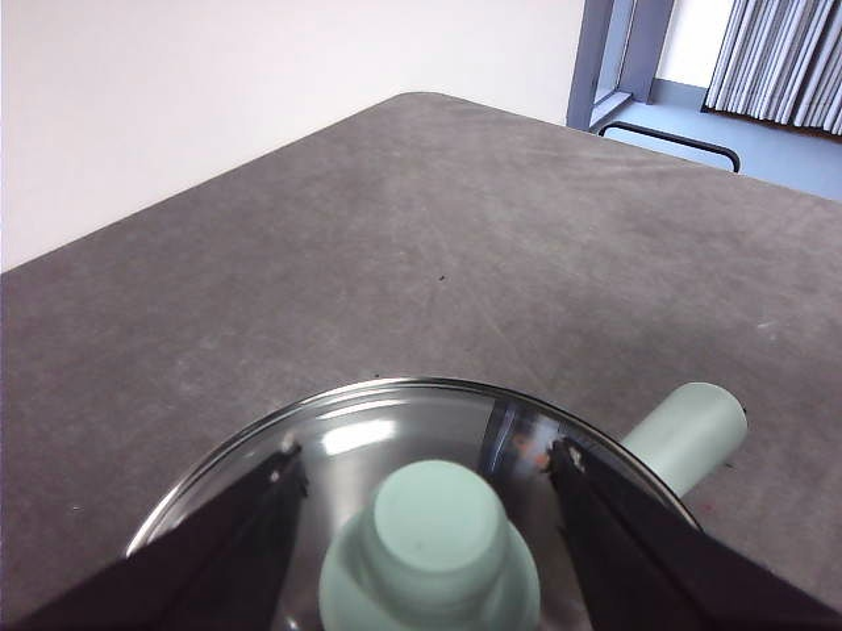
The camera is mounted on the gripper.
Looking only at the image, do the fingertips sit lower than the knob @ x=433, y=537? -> No.
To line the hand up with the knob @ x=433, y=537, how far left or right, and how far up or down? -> Getting the TCP in line with the knob @ x=433, y=537 takes 0.0 inches to the right and 0.5 inches down.
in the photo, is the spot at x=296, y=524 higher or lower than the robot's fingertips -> In the photo, the spot at x=296, y=524 appears lower than the robot's fingertips.
